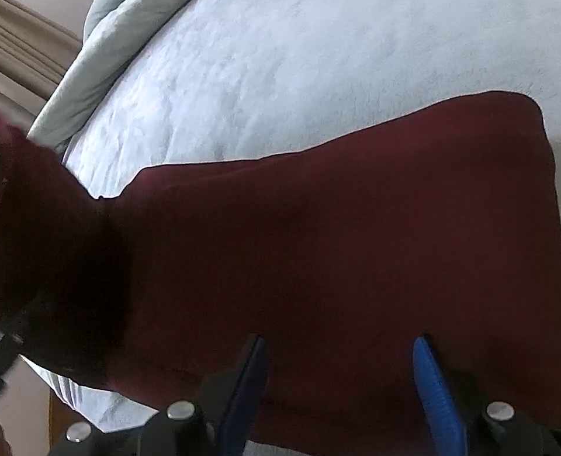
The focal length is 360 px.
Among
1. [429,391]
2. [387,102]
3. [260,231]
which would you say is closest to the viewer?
[429,391]

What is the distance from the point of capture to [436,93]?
208 millimetres

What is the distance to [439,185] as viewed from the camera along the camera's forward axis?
144 mm

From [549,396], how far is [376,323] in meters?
0.080

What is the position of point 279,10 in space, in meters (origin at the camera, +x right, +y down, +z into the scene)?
(-0.012, -0.281, 0.407)

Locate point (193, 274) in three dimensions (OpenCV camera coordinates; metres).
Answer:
(-0.054, 0.027, 0.215)

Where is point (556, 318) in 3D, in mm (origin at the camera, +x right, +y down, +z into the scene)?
(102, 33, 103)

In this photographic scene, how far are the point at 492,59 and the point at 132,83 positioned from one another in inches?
25.64

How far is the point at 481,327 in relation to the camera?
0.385ft

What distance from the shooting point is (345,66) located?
0.908ft

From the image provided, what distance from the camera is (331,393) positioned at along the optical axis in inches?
5.79

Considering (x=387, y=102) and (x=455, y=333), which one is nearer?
(x=455, y=333)

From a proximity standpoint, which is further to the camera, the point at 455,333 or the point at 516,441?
the point at 455,333

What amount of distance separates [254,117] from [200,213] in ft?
0.452

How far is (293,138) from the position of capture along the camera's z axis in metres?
0.277

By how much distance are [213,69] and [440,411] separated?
45.8 centimetres

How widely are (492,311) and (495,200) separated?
0.045 m

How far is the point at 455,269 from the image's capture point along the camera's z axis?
0.131m

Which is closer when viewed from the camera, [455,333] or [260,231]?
[455,333]

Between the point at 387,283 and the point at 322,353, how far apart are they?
1.73 inches

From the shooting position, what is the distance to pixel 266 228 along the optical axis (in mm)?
195

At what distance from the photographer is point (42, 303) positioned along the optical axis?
0.628 ft

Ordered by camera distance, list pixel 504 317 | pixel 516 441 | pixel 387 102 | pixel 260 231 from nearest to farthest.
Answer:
pixel 516 441, pixel 504 317, pixel 260 231, pixel 387 102
